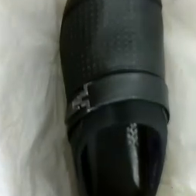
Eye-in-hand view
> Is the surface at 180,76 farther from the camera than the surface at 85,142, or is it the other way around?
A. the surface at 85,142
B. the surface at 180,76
B. the surface at 180,76
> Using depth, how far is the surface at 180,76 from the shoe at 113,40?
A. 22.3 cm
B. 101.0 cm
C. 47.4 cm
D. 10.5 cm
D. 10.5 cm
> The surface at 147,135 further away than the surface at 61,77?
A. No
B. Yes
A. No
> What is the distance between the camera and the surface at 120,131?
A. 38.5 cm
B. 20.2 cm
B. 20.2 cm
